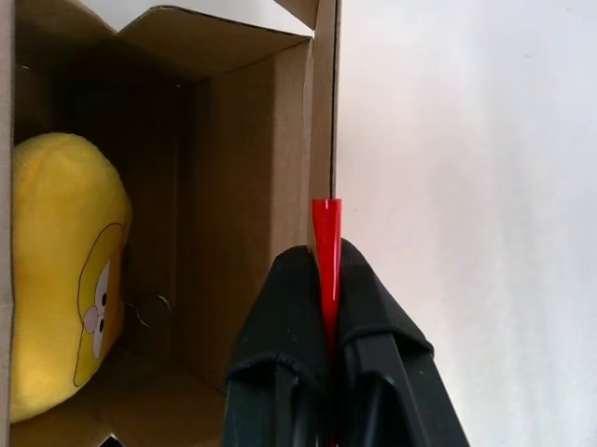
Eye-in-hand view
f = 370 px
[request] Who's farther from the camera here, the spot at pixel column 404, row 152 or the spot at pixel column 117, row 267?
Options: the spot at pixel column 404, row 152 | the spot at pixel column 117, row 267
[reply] the spot at pixel column 404, row 152
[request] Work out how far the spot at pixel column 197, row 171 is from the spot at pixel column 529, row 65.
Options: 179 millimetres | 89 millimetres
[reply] 179 millimetres
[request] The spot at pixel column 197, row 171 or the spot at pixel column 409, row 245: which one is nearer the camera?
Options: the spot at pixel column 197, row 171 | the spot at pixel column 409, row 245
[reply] the spot at pixel column 197, row 171
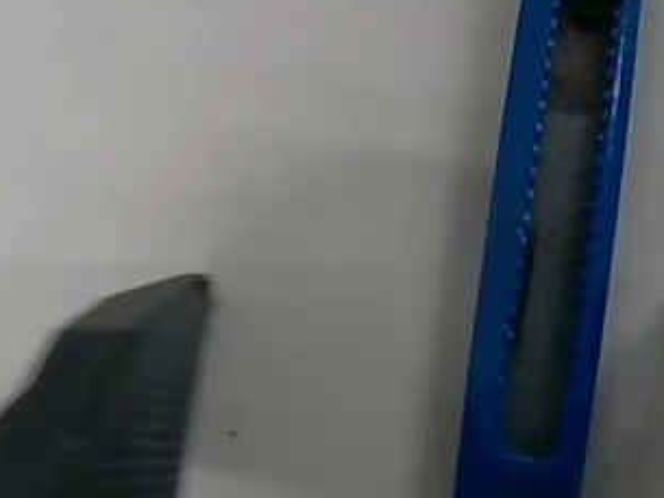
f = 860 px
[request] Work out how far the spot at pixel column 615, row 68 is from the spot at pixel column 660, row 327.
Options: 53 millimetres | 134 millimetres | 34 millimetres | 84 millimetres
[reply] 34 millimetres
